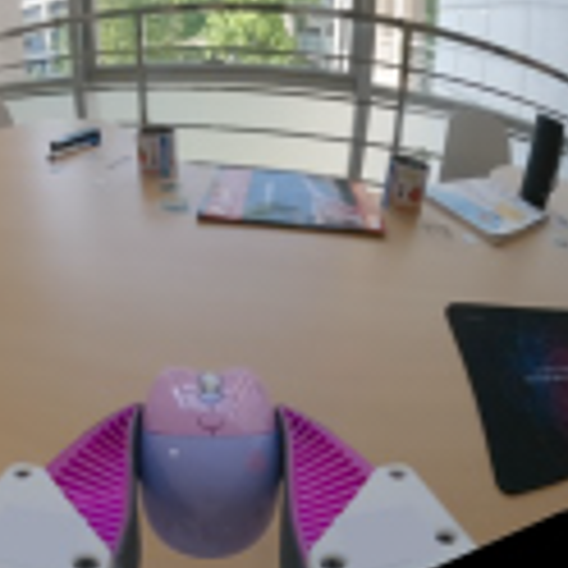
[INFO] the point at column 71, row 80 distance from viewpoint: 1839 millimeters
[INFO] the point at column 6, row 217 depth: 535 millimeters
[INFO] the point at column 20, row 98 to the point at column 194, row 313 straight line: 2459 millimeters
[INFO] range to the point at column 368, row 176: 2014 millimeters
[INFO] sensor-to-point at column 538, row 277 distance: 536 millimeters
